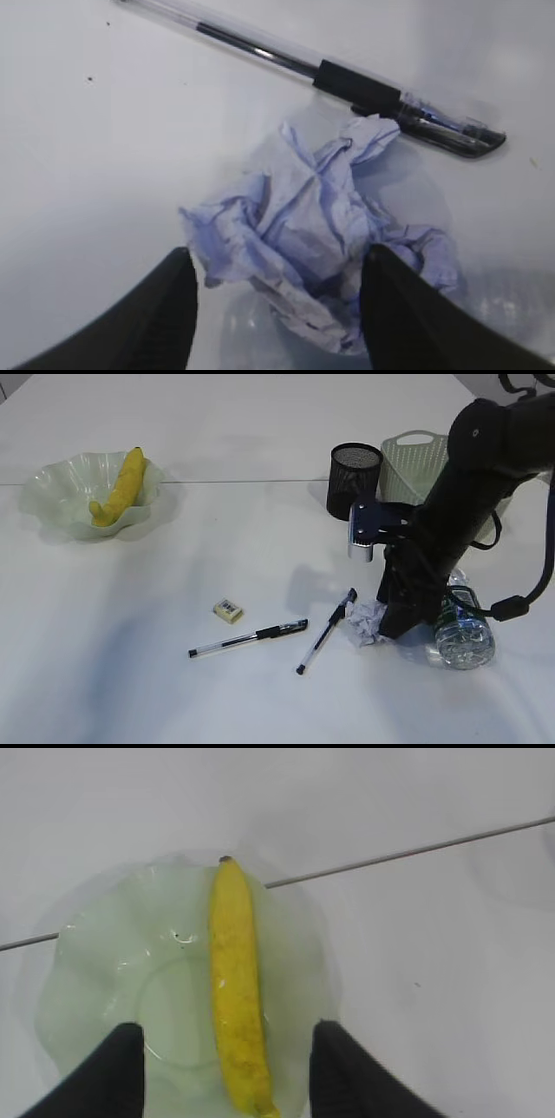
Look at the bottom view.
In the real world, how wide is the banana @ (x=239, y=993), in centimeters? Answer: roughly 3.7 centimeters
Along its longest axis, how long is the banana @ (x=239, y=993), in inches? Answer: I make the banana @ (x=239, y=993) about 7.6 inches.
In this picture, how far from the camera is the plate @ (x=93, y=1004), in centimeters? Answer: The depth is 40.4 centimeters.
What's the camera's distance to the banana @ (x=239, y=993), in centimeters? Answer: Close to 39.2 centimeters.
